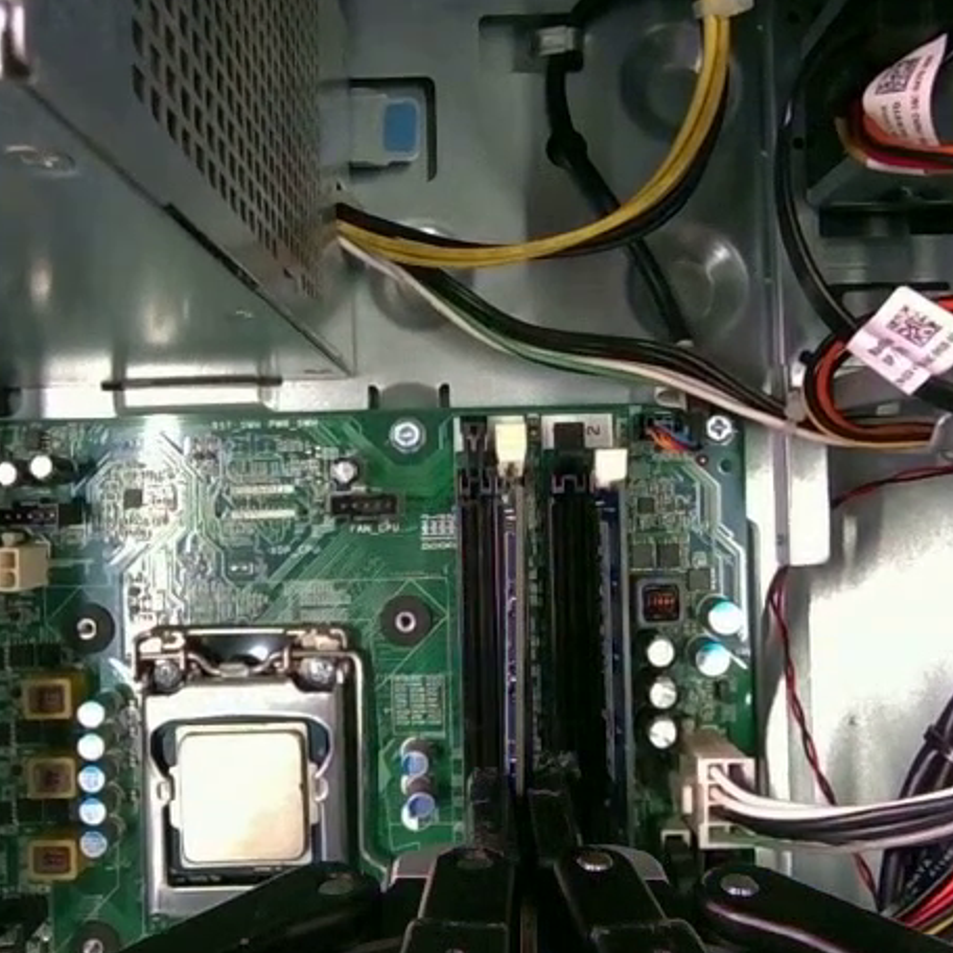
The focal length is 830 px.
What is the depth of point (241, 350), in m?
0.161
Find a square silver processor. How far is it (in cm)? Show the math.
Pixel: (241, 811)
Edges: (241, 724), (241, 866)
Size in pixels = 866 - 724 = 142 px
True size ≈ 3.2 cm
Distance = focal length · true size / size in pixels = 830 · 3.2 / 142 = 18.7 cm
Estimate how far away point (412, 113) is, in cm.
20.5
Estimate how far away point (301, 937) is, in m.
0.088
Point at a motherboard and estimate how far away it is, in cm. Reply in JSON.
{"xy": [138, 665], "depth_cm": 19.1}
